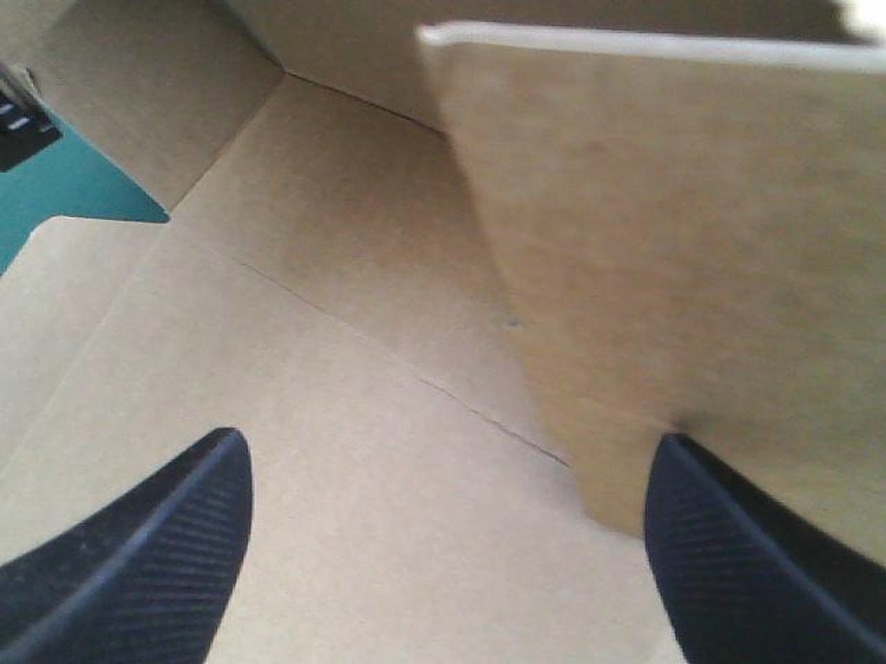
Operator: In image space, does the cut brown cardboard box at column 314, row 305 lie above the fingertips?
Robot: Yes
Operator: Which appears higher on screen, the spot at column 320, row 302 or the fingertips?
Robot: The spot at column 320, row 302
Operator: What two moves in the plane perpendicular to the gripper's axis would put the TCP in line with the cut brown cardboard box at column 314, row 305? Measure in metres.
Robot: Left by 0.055 metres and down by 0.031 metres
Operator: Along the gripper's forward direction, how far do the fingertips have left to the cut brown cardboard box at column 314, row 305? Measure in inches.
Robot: 6.5 inches
